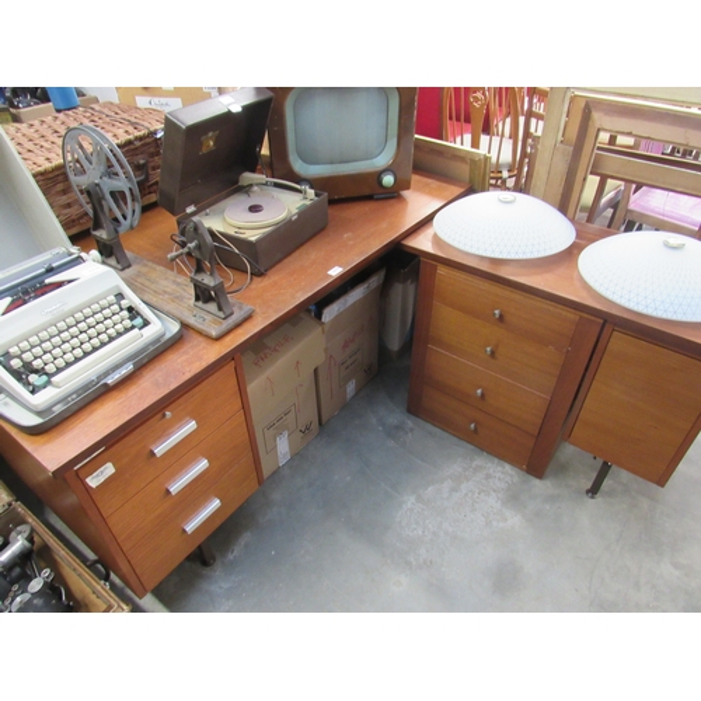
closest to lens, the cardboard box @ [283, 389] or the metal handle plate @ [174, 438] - The metal handle plate.
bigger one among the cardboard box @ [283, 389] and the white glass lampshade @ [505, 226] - The cardboard box.
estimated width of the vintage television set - 0.4 meters.
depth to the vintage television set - 2.0 meters.
